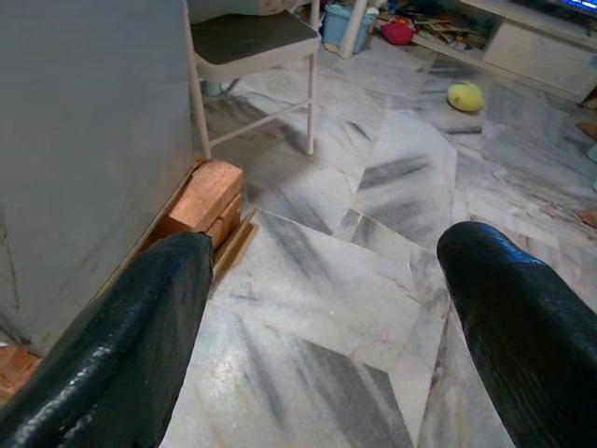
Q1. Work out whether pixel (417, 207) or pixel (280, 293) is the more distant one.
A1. From the camera's viewpoint, the farther of pixel (417, 207) and pixel (280, 293) is pixel (417, 207).

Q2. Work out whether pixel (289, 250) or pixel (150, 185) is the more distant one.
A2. Checking pixel (289, 250) against pixel (150, 185), the farther from the camera turns out to be pixel (289, 250).

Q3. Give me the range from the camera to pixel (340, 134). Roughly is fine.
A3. The depth of pixel (340, 134) is 141 cm.

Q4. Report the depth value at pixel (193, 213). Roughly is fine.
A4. The z-distance from the camera to pixel (193, 213) is 79 cm.

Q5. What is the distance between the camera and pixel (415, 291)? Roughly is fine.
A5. From the lens, pixel (415, 291) is about 101 cm away.

